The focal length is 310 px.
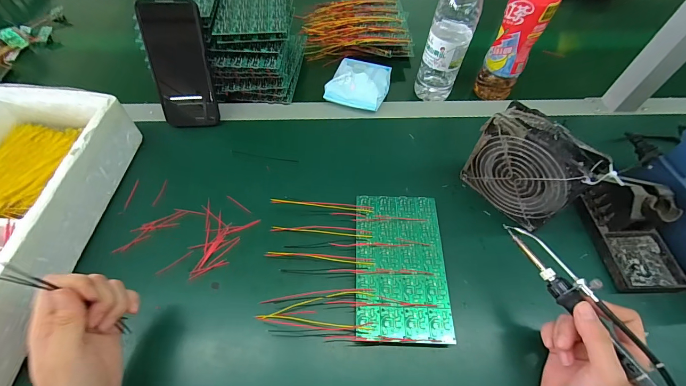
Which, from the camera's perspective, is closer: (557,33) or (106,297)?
(106,297)

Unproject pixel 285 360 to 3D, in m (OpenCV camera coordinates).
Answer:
(-0.060, 0.173, 0.322)

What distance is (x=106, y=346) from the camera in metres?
0.271

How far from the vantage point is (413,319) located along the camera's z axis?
0.330 metres

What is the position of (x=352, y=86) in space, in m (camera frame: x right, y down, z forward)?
(0.016, -0.176, 0.518)

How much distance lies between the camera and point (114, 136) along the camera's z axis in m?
0.411

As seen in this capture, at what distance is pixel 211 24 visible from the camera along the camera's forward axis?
0.444 metres

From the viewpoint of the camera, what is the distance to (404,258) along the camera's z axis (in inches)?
14.46

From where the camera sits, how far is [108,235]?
1.261 feet

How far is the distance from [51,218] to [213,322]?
0.667 feet

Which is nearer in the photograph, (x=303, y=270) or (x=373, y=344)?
(x=373, y=344)

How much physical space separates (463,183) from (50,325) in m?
0.458

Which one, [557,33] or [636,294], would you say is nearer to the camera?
[636,294]

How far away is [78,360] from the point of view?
23.5 centimetres

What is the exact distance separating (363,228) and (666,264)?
1.206ft

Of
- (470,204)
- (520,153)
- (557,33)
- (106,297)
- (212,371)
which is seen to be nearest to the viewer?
(106,297)

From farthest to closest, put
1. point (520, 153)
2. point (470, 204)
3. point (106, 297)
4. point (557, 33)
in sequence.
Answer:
point (557, 33) > point (470, 204) > point (520, 153) > point (106, 297)

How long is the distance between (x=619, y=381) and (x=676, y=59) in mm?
476

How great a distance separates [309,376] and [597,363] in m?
0.253

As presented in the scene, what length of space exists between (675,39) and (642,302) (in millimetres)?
370

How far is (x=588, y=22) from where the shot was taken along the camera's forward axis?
825 millimetres

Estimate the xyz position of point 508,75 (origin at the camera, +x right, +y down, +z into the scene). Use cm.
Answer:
(26.8, -19.0, 50.4)

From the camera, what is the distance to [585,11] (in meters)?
0.820
